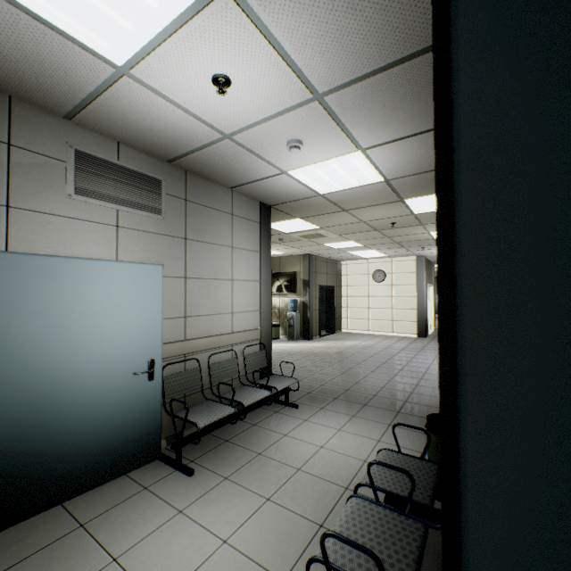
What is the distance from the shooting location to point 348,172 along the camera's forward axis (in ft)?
12.0

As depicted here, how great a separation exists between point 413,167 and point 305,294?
763cm

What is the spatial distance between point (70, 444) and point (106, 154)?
266 centimetres

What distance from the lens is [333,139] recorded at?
113 inches

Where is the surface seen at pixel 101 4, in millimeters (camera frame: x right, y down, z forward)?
(-986, -1501, 1527)

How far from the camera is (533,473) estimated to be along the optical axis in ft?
0.80

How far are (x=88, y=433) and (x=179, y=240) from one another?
2.14 m

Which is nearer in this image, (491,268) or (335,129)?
(491,268)

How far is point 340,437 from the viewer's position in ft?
11.4

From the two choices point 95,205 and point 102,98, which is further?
point 95,205

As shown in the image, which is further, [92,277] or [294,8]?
[92,277]

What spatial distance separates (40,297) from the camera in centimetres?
226

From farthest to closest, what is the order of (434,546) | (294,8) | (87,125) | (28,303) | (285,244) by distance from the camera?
(285,244), (87,125), (28,303), (434,546), (294,8)

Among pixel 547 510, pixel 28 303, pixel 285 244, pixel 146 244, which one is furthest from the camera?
pixel 285 244

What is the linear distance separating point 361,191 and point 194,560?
4.40m

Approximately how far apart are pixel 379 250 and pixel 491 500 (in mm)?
10423

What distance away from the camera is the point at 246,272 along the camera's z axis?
450 cm

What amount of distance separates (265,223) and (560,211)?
4769mm

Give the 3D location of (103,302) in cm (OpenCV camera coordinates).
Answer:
(-166, 16, 261)

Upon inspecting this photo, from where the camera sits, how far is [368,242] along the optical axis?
8.52 meters

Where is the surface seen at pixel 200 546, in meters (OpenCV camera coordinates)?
(-0.59, 1.80, 1.97)

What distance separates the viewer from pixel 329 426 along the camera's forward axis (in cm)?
377

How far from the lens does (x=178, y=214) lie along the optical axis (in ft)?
11.5
